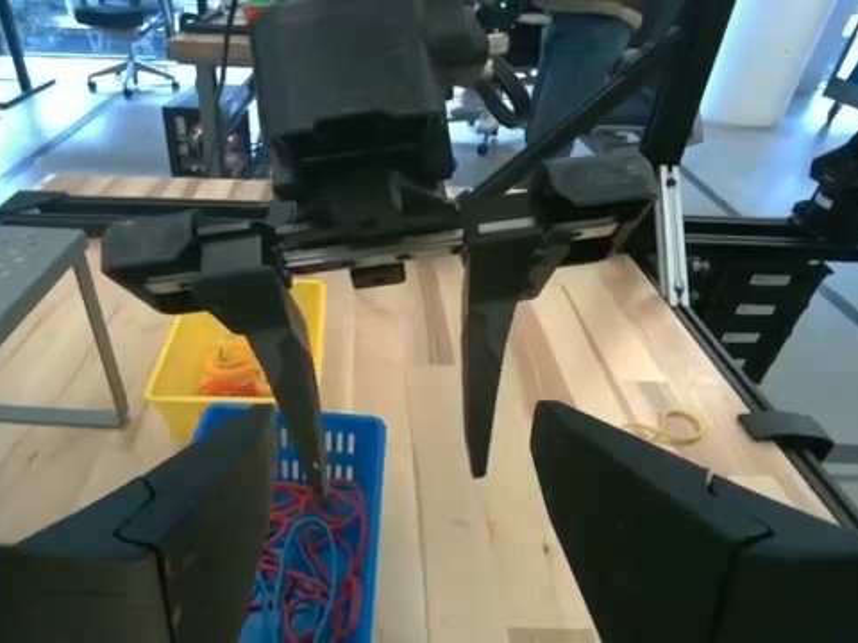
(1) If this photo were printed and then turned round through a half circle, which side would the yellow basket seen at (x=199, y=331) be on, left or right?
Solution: right
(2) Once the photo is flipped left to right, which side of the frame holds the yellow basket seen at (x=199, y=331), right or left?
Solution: right
